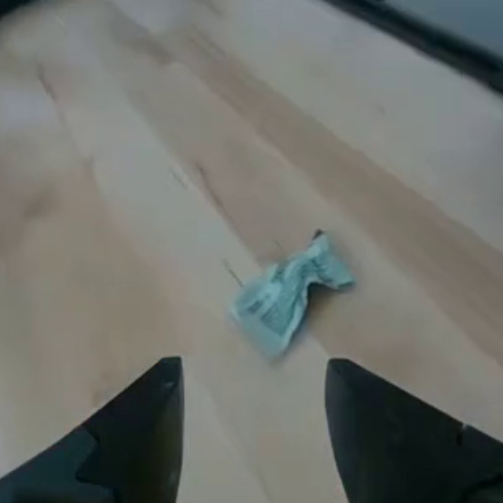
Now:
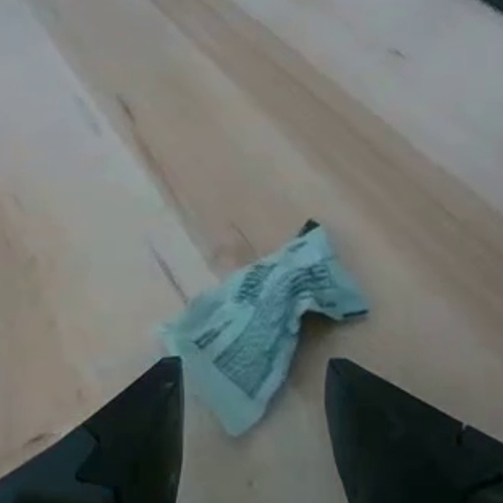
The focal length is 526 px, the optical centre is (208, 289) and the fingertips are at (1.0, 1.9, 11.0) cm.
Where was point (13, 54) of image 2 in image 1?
[126, 142]
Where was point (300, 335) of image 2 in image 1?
[308, 298]
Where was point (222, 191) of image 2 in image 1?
[263, 217]
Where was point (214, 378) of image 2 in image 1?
[259, 327]
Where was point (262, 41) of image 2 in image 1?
[287, 110]
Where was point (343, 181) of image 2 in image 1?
[342, 202]
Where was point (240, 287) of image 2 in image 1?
[273, 274]
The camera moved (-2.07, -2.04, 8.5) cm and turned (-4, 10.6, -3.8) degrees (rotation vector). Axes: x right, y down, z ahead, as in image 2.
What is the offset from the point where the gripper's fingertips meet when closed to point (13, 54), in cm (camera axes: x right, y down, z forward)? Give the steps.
In image 1: (126, 142)
Lens distortion: small
Without the rotation = (126, 142) rotated by (4, -10.6, 3.8) degrees = (31, 85)
Parallax in y = 85 - 54 = 31 px
Pixels from centre = 85 - 289 = -204 px
Depth = (focal length × move down - pixels from centre × move ahead) / parallax = (526 × (-2.04) - (-204) × 8.5) / 31 = (-1073.04 - (-1734)) / 31 = 660.96 / 31 = 21.3 cm
Right of the camera = (x - centre x) × depth / focal length = (13 - 208) × 21.3 / 526 = -7.9 cm
Down from the camera = (y - centre y) × depth / focal length = (54 - 289) × 21.3 / 526 = -9.5 cm
Offset = (right, down, depth) - fingertips = (-7.9, -9.5, 21.3) - (1.0, 1.9, 11.0) = (-8.9, -11.4, 10.3) cm
Would the fingertips close on that exact spot? no
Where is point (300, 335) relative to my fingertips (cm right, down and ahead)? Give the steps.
In image 1: (308, 298)
Lens distortion: small
Without the rotation = (308, 298) rotated by (4, -10.6, 3.8) degrees = (210, 265)
Parallax in x = 210 - 300 = -90 px
Pixels from centre = 210 - 208 = 2 px
Depth = (focal length × move right - pixels from centre × move ahead) / parallax = (526 × (-2.07) - 2 × 8.5) / (-90) = (-1088.82 - 17) / (-90) = -1105.82 / (-90) = 12.3 cm
Right of the camera = (x - centre x) × depth / focal length = (300 - 208) × 12.3 / 526 = 2.2 cm
Down from the camera = (y - centre y) × depth / focal length = (335 - 289) × 12.3 / 526 = 1.1 cm
Offset = (right, down, depth) - fingertips = (2.2, 1.1, 12.3) - (1.0, 1.9, 11.0) = (1.2, -0.8, 1.3) cm
Would the fingertips close on that exact spot? no
